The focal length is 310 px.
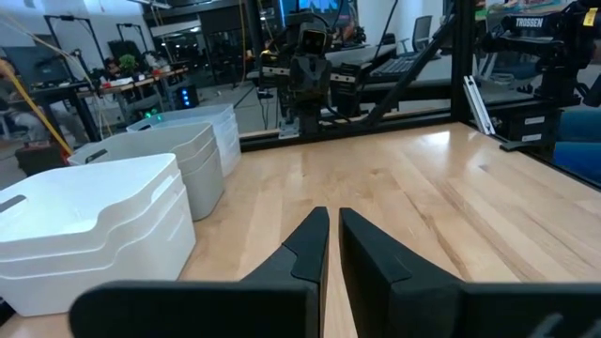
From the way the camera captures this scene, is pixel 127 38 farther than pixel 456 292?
Yes

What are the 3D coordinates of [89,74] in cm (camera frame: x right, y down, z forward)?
(-265.6, -121.3, 374.3)

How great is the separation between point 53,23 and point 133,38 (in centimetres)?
85.7

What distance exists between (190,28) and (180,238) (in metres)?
4.672

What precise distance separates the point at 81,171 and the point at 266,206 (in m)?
0.261

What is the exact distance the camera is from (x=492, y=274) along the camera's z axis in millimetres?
298

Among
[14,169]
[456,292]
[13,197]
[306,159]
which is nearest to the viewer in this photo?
[456,292]

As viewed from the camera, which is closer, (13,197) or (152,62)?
(13,197)

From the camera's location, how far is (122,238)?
293 mm

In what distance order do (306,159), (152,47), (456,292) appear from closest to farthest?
(456,292), (306,159), (152,47)

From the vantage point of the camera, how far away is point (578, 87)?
70.4cm

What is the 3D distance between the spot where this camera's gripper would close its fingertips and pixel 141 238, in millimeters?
261

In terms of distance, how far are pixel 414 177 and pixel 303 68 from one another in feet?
0.884

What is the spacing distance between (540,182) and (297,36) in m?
0.483

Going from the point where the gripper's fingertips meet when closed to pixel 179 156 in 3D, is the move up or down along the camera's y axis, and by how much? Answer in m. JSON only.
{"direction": "up", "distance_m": 0.042}

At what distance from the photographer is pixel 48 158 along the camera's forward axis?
336.8cm

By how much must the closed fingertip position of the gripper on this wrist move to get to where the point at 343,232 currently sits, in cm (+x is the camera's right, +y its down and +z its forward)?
(0.2, -0.1, -1.7)

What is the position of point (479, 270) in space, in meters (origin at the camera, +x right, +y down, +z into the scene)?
(0.178, 0.100, 0.305)

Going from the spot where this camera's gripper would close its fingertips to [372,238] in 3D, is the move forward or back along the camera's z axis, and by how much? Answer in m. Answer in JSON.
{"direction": "back", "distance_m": 0.030}

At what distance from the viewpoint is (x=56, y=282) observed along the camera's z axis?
314 millimetres

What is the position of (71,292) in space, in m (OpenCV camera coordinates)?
(-0.246, 0.128, 0.320)

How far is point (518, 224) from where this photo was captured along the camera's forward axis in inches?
14.17

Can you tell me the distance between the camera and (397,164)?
56.5 centimetres

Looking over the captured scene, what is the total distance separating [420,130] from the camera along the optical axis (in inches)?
28.26

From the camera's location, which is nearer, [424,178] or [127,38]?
[424,178]

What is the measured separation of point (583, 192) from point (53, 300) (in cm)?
65.7

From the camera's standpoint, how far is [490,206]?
402mm
